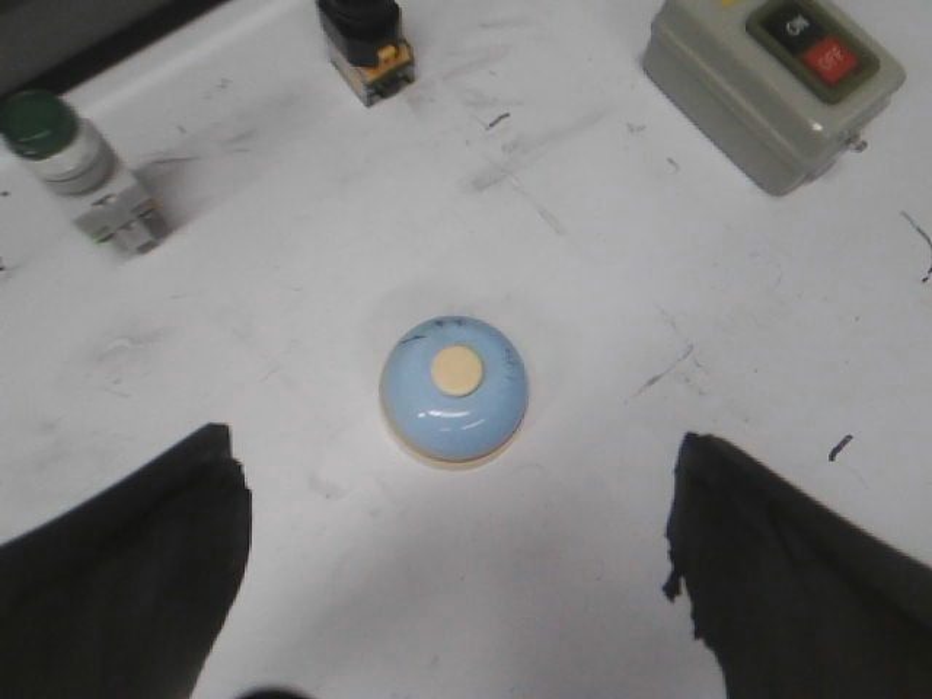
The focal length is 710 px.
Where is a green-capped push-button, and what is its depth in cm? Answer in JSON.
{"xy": [37, 120], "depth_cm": 24.1}
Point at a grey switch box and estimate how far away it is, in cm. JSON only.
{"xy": [781, 79], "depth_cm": 29.8}
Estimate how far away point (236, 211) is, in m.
0.326
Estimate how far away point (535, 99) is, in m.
0.353
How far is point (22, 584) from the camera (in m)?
0.065
